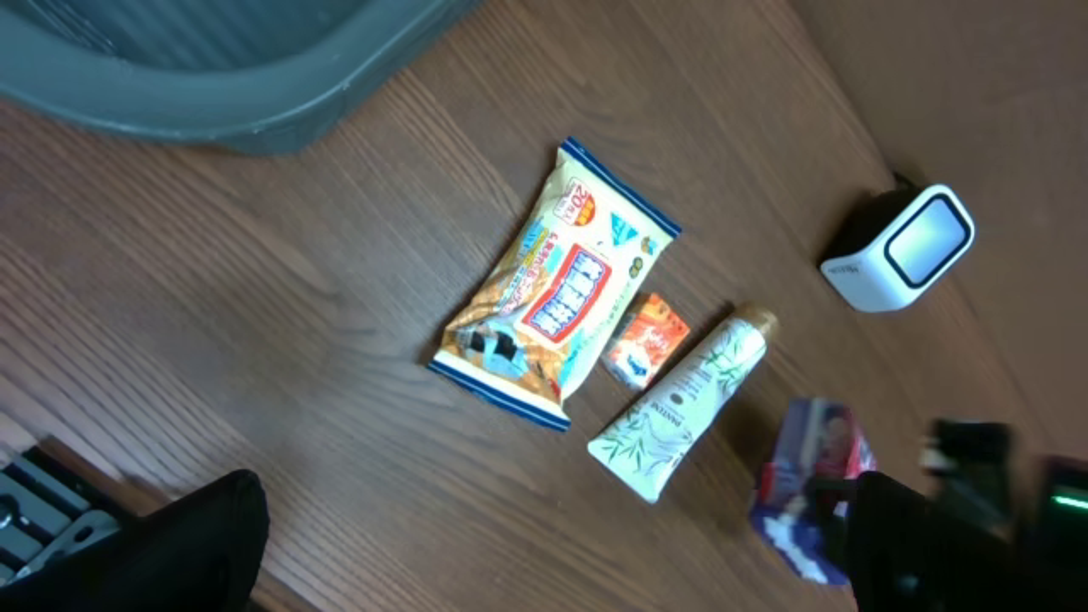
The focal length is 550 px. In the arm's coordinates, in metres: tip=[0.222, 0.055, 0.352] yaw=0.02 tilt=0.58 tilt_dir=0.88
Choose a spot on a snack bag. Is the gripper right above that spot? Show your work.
Snack bag: pixel (527, 334)
Going straight down, the gripper lands at: (359, 337)
Gap right in the image ≈ 0.132 m
Gap up in the image ≈ 0.002 m
Image right, in the arm's axes = (cos(yaw), sin(yaw)) = (cos(0.02), sin(0.02)) = (1.000, 0.020)
Image up, in the arm's axes = (-sin(yaw), cos(yaw)) = (-0.020, 1.000)
Move = gap right × image right + gap up × image up = 0.132 × (1.000, 0.020) + 0.002 × (-0.020, 1.000) = (0.132, 0.005) m
Target = tip + move = (0.222, 0.055) + (0.132, 0.005) = (0.354, 0.060) m
Distance to move = √(0.132² + 0.005²) = 0.132 m
Lined up (within 0.02 m)? 0.132 ≥ 0.02, so no
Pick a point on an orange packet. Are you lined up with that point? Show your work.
Orange packet: pixel (651, 334)
Going straight down, the gripper lands at: (359, 337)
Gap right in the image ≈ 0.247 m
Gap up in the image ≈ 0.001 m
Image right, in the arm's axes = (cos(yaw), sin(yaw)) = (cos(0.02), sin(0.02)) = (1.000, 0.020)
Image up, in the arm's axes = (-sin(yaw), cos(yaw)) = (-0.020, 1.000)
Move = gap right × image right + gap up × image up = 0.247 × (1.000, 0.020) + 0.001 × (-0.020, 1.000) = (0.247, 0.006) m
Target = tip + move = (0.222, 0.055) + (0.247, 0.006) = (0.469, 0.061) m
Distance to move = √(0.247² + 0.006²) = 0.247 m
Lined up (within 0.02 m)? 0.247 ≥ 0.02, so no
